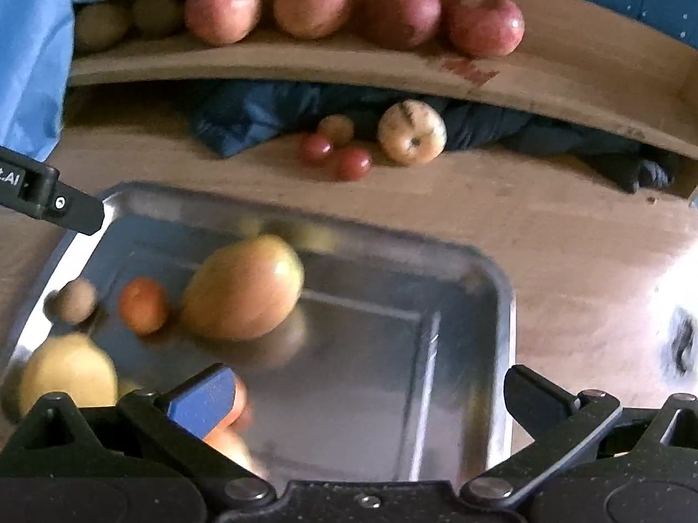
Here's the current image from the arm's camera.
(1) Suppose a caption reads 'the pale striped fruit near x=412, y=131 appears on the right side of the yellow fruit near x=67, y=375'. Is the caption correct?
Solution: yes
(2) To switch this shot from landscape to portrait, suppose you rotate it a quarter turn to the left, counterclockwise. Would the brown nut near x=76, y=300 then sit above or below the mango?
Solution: below
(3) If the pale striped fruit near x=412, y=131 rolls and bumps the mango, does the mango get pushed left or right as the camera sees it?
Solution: left
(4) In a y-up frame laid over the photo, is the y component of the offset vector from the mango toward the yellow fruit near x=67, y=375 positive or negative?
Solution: negative
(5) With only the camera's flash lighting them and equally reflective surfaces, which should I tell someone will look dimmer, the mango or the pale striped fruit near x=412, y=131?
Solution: the pale striped fruit
